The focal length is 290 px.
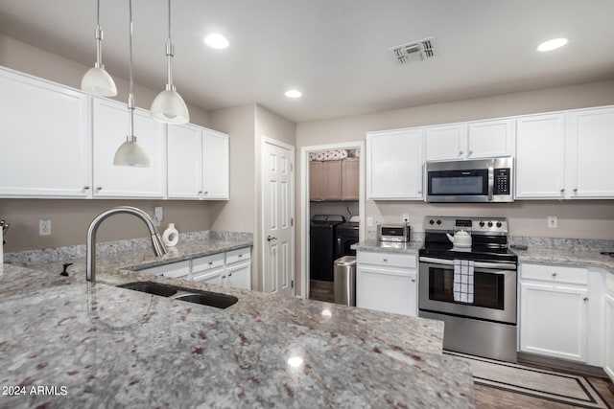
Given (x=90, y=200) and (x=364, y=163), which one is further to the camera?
(x=364, y=163)

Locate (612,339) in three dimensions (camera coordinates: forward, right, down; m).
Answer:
(2.06, 2.21, 0.98)

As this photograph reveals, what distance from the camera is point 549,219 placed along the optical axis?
9.30 ft

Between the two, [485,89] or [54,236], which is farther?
[485,89]

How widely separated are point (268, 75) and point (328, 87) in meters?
0.63

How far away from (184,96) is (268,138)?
100cm

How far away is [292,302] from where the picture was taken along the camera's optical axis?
123 cm

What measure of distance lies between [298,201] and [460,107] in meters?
2.28

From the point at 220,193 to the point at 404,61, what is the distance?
7.54ft

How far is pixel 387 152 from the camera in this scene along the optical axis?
3.23 metres

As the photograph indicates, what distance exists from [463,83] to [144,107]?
123 inches

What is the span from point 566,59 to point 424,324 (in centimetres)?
259

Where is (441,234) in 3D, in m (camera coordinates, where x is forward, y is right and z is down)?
(3.18, 1.50, 0.33)

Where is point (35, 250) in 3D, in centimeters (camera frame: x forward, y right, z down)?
(209, -198, 34)

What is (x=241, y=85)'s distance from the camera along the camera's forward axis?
9.17 feet

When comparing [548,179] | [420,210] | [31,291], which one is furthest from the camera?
[420,210]

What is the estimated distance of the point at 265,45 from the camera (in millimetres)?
2090

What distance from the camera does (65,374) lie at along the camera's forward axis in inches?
18.8

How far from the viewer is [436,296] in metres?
2.68

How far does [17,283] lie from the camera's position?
1.12 m

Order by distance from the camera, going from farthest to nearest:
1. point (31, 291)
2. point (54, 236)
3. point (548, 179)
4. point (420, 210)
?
1. point (420, 210)
2. point (548, 179)
3. point (54, 236)
4. point (31, 291)

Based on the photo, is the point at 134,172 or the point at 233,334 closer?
the point at 233,334

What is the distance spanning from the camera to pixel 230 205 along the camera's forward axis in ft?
11.3
